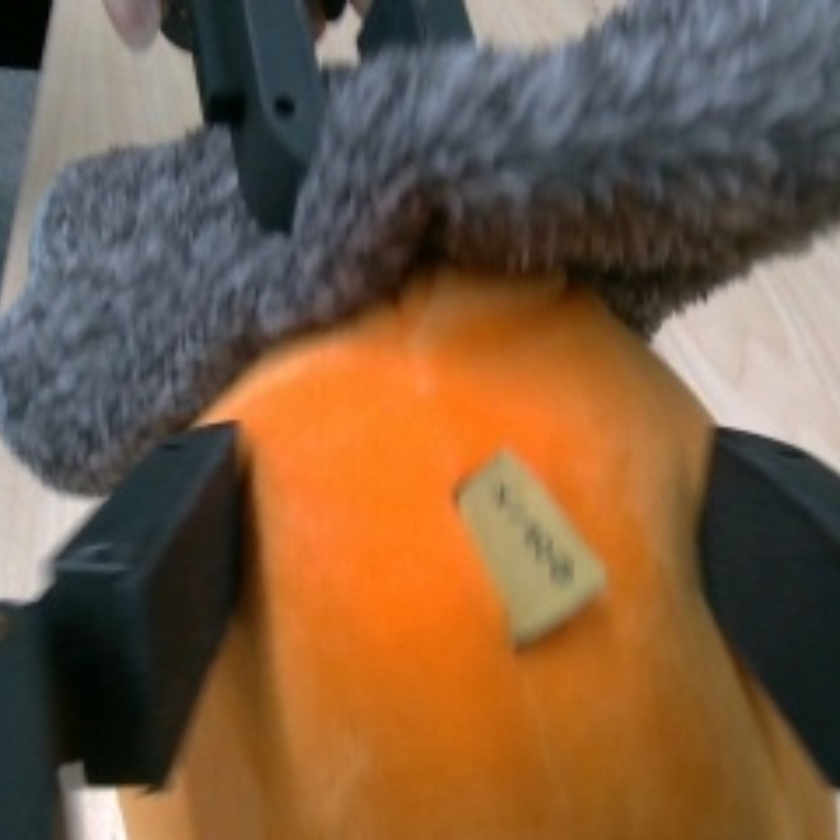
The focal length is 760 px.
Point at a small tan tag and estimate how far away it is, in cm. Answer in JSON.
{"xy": [533, 544], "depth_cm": 9.2}
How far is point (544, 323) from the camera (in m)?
0.103
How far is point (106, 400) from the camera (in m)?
0.117
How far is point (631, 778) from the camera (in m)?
0.088
